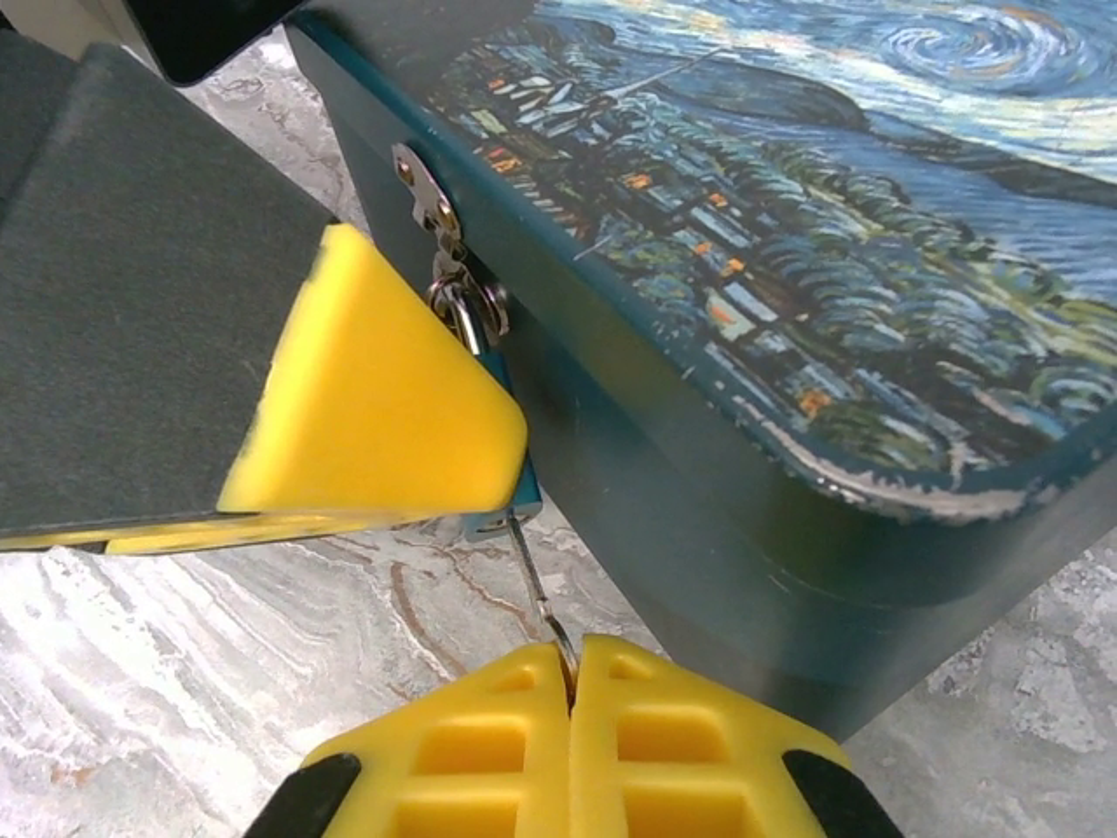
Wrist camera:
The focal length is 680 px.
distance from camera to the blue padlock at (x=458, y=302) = 4.4 inches.
